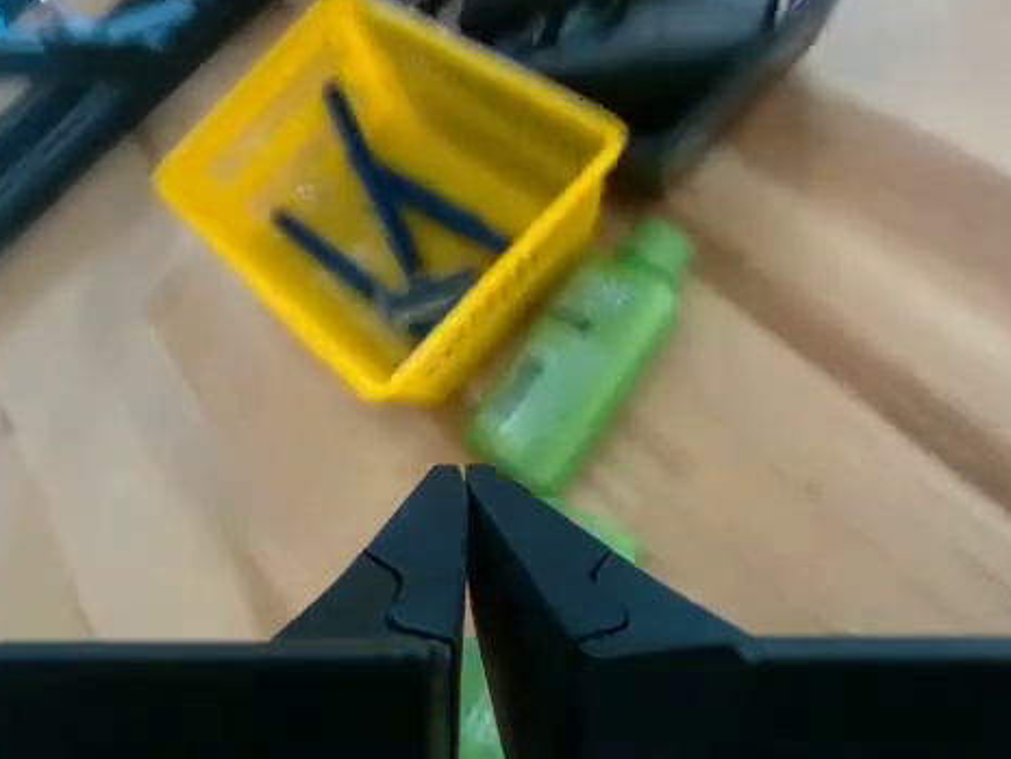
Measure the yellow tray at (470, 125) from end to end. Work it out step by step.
True size ≈ 11.6 cm
Edges: (274, 313), (510, 64)
Apparent size = √((510 - 274)² + (313 - 64)²) = 343 px
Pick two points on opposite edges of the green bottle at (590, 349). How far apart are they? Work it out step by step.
True size ≈ 3.6 cm
Edges: (542, 317), (635, 380)
Apparent size = √((635 - 542)² + (380 - 317)²) = 112 px
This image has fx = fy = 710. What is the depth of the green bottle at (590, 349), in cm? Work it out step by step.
Distance from the camera = focal length · true size / apparent size = 710 · 3.6 / 112 = 22.8 cm
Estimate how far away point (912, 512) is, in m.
0.20
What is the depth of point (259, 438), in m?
0.29
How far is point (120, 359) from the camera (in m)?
0.34
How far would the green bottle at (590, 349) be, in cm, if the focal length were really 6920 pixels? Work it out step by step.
Distance from the camera = focal length · true size / apparent size = 6920 · 3.6 / 112 = 222.4 cm
